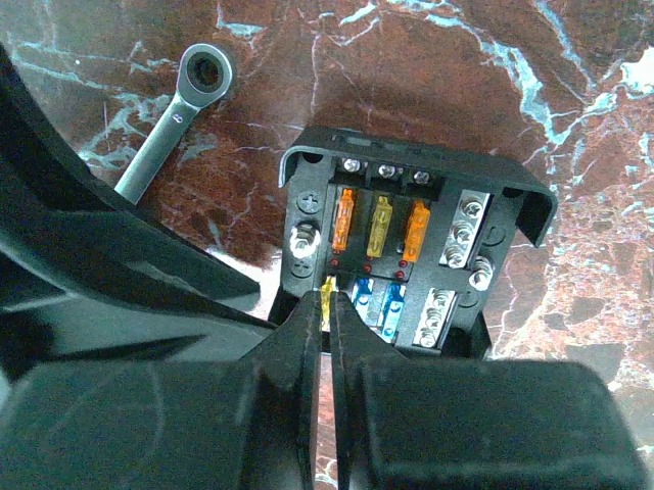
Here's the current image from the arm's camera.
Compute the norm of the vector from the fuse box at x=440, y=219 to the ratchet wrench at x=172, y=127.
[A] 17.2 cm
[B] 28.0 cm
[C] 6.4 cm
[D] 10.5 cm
D

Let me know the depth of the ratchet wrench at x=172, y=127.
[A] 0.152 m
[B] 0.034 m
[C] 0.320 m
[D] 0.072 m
A

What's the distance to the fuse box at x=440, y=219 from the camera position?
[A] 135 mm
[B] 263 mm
A

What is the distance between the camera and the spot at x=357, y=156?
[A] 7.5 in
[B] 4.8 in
B

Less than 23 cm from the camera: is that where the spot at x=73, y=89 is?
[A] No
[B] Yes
B

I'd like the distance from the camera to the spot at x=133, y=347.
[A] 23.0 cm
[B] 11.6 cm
B

